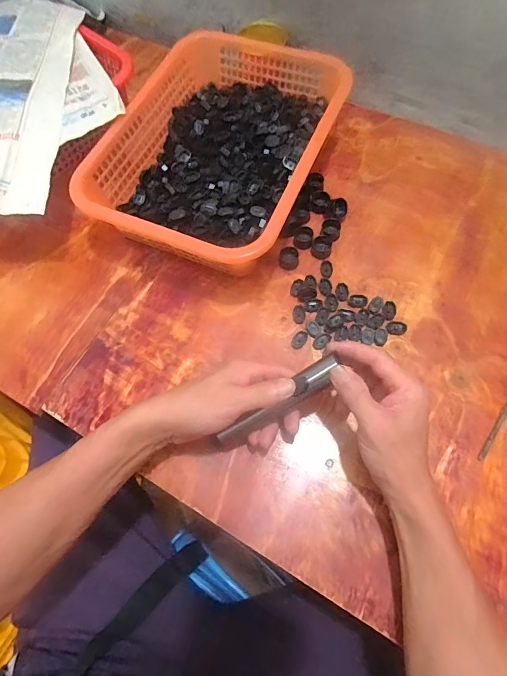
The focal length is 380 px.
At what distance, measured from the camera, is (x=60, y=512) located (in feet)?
1.082

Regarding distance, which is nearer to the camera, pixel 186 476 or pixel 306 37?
pixel 186 476

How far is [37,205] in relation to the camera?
438 mm

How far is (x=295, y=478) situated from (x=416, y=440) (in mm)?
131

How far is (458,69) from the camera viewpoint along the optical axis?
488 mm

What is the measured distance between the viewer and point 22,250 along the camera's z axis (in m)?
0.516

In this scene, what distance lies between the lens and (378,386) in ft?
1.209

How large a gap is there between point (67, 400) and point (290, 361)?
0.839ft

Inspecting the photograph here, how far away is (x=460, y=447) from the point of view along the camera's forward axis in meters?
0.391

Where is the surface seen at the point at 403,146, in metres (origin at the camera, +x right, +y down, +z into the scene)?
(0.217, -0.277, 0.555)

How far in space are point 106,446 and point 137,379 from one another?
0.116 metres

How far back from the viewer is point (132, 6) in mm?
647

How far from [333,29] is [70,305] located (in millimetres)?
512

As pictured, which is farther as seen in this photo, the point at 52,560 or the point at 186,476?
the point at 186,476

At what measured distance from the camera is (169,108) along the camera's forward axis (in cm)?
53.4

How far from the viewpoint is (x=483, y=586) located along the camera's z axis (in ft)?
1.136

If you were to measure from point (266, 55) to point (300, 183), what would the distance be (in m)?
0.239

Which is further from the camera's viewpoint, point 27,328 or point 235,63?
point 235,63

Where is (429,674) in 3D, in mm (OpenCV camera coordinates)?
(133, 255, 290)

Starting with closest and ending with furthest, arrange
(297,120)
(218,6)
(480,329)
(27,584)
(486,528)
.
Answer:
(27,584), (486,528), (480,329), (297,120), (218,6)

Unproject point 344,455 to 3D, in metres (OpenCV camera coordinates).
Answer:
(0.095, 0.123, 0.400)

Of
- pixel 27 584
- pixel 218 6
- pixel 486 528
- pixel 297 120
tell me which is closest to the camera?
pixel 27 584

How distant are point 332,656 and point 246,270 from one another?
462 mm
